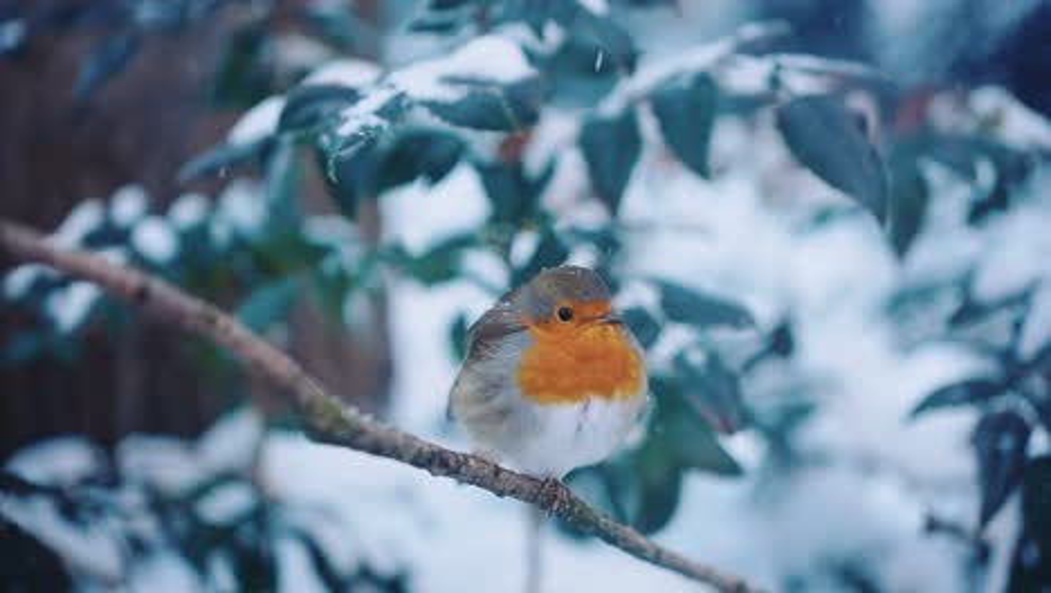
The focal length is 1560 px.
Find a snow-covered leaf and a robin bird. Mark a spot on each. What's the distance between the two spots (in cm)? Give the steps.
Snow-covered leaf: pixel (834, 149), depth ~ 67.5 cm
Robin bird: pixel (551, 376), depth ~ 64.9 cm
Gap across the image ~ 15.6 cm
Depth gap = 67.5 - 64.9 = 2.6 cm
Straight-line distance = sqrt(gap across the image**2 + depth gap**2) = sqrt(15.6**2 + 2.6**2) = 15.8 cm
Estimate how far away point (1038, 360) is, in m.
0.706
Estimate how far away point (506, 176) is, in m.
0.746
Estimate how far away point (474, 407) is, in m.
0.672
